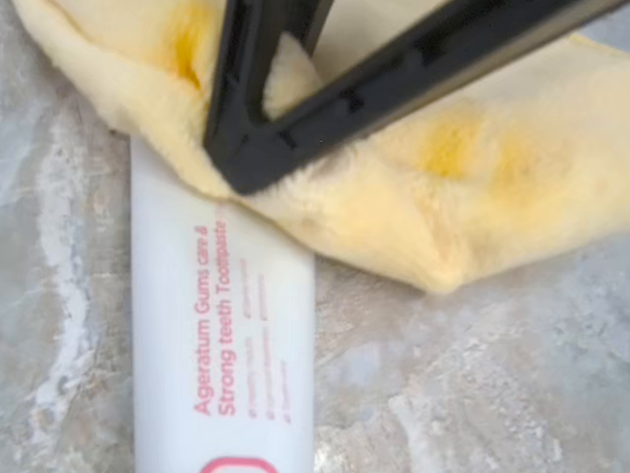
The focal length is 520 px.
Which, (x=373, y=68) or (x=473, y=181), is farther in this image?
(x=473, y=181)

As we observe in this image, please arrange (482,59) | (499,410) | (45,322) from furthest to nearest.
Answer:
(499,410) > (45,322) > (482,59)

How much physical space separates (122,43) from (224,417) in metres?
0.087

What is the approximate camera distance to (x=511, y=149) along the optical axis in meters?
0.139

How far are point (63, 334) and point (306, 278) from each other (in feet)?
0.179

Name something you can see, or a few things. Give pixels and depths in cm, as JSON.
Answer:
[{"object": "fluffy yellow microfibre cloth", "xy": [461, 187], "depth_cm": 13.3}, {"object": "toothpaste tube", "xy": [224, 373], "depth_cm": 9.1}]

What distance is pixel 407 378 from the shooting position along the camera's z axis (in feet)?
0.427

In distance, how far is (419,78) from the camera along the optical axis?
0.093m

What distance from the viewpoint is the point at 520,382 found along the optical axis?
0.141 meters

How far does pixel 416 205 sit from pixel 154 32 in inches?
2.85

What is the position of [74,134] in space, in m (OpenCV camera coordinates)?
(-0.062, -0.024, 0.130)

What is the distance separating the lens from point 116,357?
0.108 meters

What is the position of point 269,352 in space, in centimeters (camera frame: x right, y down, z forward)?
(-0.9, 2.1, 9.6)

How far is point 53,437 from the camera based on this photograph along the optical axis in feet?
0.315

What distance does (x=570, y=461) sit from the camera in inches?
5.30

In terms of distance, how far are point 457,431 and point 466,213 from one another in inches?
1.90

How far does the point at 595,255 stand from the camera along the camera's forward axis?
0.557ft

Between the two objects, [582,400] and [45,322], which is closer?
[45,322]
